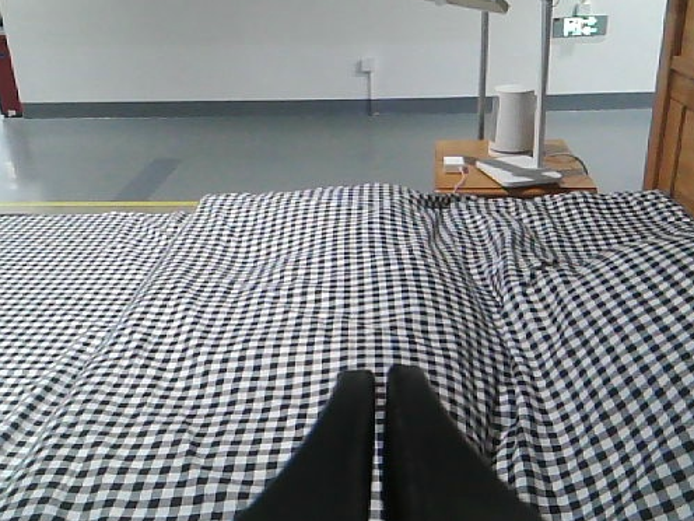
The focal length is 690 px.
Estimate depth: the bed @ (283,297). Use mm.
Close to 1007 millimetres.
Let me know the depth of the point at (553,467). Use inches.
Approximately 28.7 inches.
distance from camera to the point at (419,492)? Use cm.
7.9 centimetres, roughly.
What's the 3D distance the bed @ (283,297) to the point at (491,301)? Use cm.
Around 30.7 centimetres, point to point.
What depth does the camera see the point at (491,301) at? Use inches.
40.1 inches or so.
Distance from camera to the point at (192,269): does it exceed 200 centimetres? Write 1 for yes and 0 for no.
0
